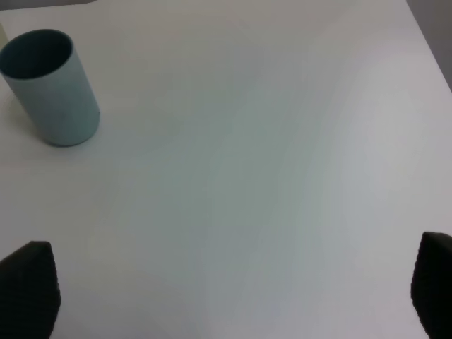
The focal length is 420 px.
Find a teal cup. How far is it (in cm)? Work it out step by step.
Pixel: (50, 87)
Edge pixels: (26, 33), (72, 145)
Size in pixels = √((72 − 26)² + (145 − 33)²) = 121 px
Physical size ≈ 11.3 cm
Distance = focal length × physical size ÷ size in pixels = 420 × 11.3 ÷ 121 = 39.2 cm
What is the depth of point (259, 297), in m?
0.340
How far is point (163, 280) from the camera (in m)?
0.352
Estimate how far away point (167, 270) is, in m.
0.357
